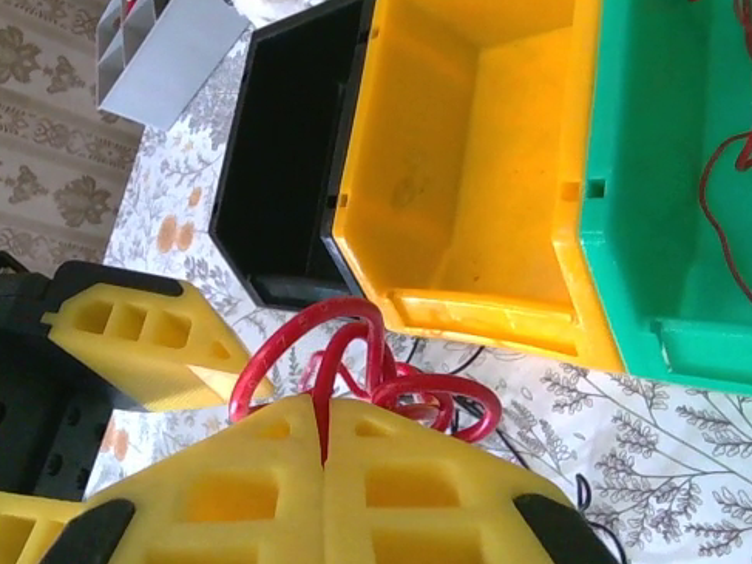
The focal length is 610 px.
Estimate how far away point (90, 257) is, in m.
0.789
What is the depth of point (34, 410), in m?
0.185
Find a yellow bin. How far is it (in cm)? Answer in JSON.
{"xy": [481, 138], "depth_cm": 33.2}
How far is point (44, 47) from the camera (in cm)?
71.6
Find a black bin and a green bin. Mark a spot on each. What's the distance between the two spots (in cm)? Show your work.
Black bin: pixel (297, 153), depth ≈ 41.5 cm
Green bin: pixel (697, 138), depth ≈ 23.9 cm
Difference across the image ≈ 16.5 cm
Depth difference = 41.5 − 23.9 = 17.6 cm
Straight-line distance = √(difference across the image² + depth difference²) = √(16.5² + 17.6²) = 24.1 cm
